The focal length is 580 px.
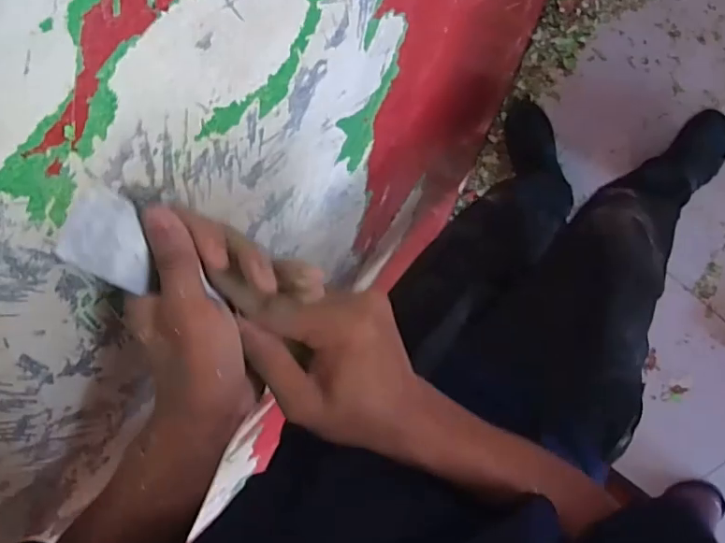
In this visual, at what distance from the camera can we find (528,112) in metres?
1.245

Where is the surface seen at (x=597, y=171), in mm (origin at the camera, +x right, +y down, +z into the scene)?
(541, -223, 1219)

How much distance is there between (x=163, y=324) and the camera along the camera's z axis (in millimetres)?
261

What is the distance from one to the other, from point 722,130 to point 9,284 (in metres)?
1.306

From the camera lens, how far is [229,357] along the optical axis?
0.272 metres

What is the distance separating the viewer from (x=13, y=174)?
19.2 cm

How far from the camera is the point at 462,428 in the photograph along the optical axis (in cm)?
32.0

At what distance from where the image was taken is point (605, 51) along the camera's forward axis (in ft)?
3.586

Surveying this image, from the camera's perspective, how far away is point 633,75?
3.559 ft

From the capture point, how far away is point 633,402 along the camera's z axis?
0.553 m

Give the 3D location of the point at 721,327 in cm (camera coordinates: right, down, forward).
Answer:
(89.4, 12.5, 120.7)

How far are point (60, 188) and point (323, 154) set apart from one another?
0.915 ft

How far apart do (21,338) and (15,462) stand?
0.116 m

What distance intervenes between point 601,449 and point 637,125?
0.884 meters

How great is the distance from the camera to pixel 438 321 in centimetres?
53.2

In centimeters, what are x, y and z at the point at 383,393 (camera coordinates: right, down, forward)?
(1.2, 6.3, 29.9)
